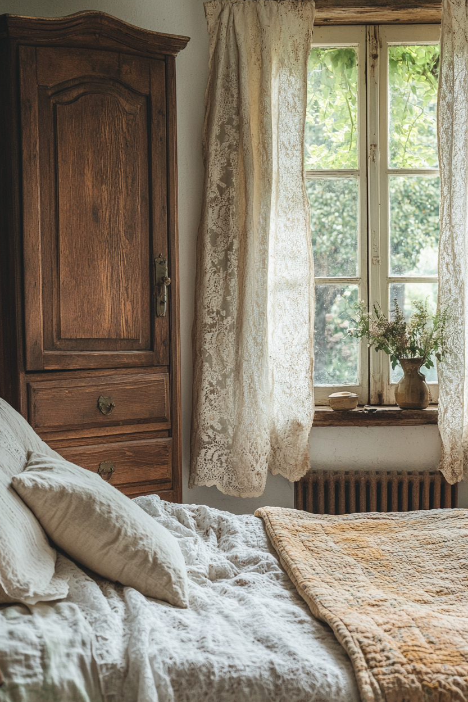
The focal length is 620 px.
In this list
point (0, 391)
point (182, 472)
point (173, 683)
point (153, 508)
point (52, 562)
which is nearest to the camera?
point (173, 683)

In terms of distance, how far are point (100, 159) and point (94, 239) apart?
29 cm

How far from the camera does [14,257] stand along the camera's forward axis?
2121 mm

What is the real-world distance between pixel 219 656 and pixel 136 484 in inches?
55.5

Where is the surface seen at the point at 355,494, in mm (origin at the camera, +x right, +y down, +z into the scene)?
(552, 648, 2792)

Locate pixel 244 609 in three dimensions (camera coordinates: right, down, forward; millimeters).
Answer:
(19, 476, 1135)

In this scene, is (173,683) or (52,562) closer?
(173,683)

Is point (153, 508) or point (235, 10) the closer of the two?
point (153, 508)

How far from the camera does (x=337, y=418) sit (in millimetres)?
2764

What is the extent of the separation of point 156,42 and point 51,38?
1.25 feet

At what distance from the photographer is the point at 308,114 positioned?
2.89 metres

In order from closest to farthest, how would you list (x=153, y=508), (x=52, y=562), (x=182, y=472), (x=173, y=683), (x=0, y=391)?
(x=173, y=683) → (x=52, y=562) → (x=153, y=508) → (x=0, y=391) → (x=182, y=472)

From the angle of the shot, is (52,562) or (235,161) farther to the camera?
(235,161)

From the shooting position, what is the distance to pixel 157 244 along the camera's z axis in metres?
2.34

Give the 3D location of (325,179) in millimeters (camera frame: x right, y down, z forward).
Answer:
(426, -803, 2907)

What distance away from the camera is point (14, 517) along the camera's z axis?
1.06 m

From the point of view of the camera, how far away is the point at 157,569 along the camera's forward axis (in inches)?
45.3

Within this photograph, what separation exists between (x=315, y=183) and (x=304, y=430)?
116cm

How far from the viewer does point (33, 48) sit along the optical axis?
2138 millimetres

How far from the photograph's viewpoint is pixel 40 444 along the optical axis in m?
1.53

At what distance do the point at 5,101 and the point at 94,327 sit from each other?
0.83m

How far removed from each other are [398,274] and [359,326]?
335mm

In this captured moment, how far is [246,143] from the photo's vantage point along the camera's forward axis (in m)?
2.61
